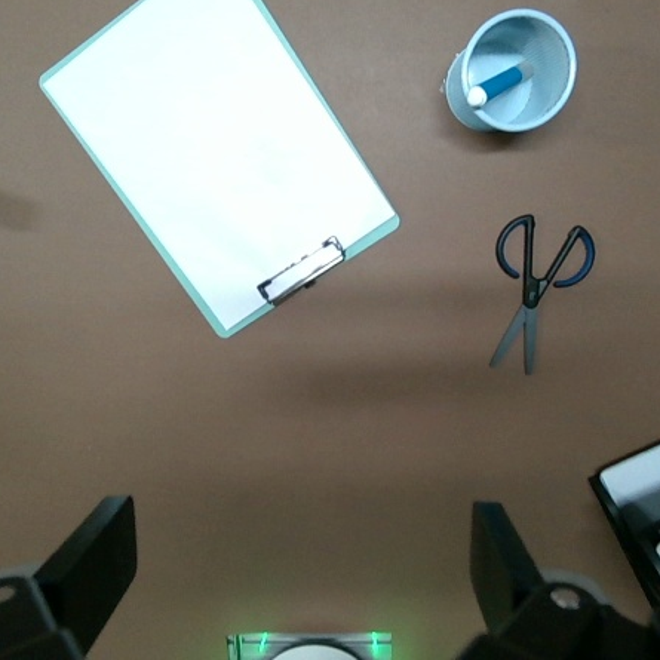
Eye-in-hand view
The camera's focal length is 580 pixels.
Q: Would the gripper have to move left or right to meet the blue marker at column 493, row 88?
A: right
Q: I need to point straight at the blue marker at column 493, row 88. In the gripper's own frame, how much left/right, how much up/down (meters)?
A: right 0.134 m / up 0.202 m
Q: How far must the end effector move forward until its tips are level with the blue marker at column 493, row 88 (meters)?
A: 0.328 m
